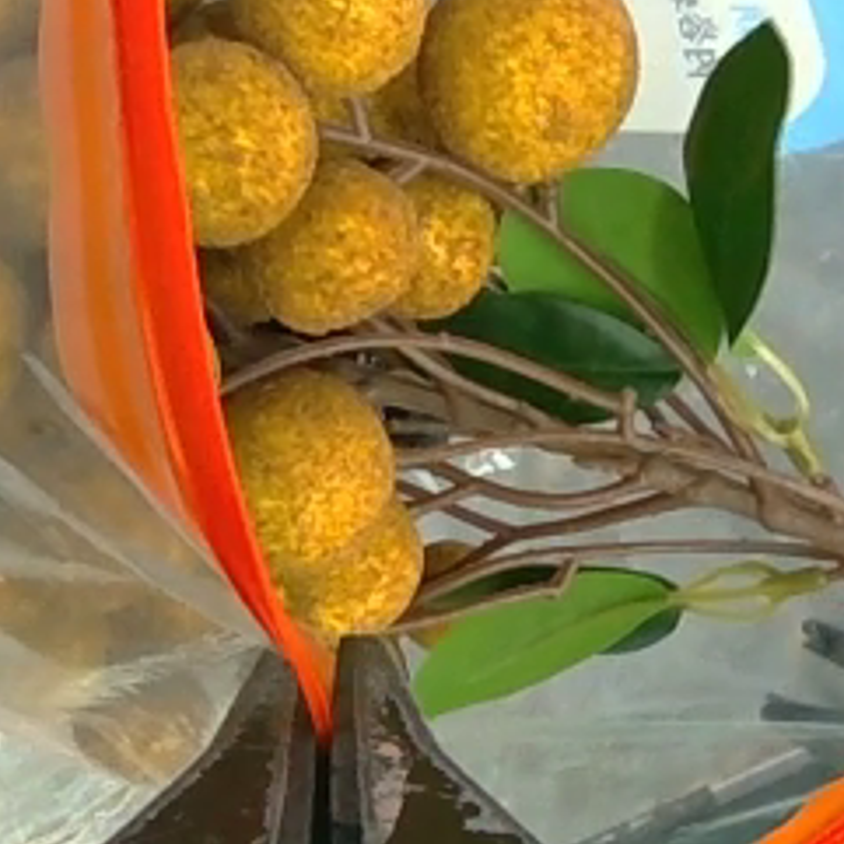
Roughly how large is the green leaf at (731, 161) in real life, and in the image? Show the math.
Real size ≈ 3.3 cm
Opposite edges: (716, 294), (747, 36)
Size in pixels = √((747 − 716)² + (294 − 36)²) = 260 px
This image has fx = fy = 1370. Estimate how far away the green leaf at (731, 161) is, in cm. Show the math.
Depth = focal length × real size / size in pixels = 1370 × 3.3 / 260 = 17.4 cm
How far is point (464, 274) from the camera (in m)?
0.171
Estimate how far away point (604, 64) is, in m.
0.160
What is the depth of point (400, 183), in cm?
16.2
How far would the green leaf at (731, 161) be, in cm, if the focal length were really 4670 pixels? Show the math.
Depth = focal length × real size / size in pixels = 4670 × 3.3 / 260 = 59.3 cm
